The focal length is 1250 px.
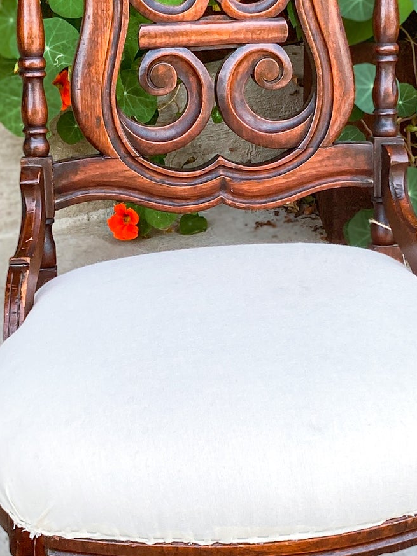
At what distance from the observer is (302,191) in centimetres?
150

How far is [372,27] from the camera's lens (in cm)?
182

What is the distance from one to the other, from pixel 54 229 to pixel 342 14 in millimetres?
622

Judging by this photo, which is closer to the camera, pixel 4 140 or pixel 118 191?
pixel 118 191

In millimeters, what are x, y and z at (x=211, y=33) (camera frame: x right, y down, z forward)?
(3, -283, 1437)

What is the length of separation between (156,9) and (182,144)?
0.16 m

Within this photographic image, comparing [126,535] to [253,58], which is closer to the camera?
[126,535]

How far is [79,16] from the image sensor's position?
1.92 m

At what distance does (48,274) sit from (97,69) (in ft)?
0.82

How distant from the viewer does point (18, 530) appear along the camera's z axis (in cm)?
118

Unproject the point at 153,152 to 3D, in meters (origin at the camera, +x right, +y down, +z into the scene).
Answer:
(-0.07, -0.15, 1.48)

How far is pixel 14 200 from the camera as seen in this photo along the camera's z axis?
6.94 feet

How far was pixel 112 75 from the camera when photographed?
143cm

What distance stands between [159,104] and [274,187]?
2.08ft

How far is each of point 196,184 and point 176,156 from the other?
2.43 feet

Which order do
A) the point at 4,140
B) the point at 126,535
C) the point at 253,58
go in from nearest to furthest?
the point at 126,535
the point at 253,58
the point at 4,140

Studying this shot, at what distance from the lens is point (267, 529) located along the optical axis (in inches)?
43.8

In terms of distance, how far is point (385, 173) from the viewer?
1477 mm

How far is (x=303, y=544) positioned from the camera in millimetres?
1140

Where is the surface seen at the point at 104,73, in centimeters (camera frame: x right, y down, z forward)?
(-12, -23, 142)

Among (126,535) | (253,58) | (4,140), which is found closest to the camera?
(126,535)

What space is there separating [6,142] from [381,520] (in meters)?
1.16

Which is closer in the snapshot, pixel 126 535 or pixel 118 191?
pixel 126 535
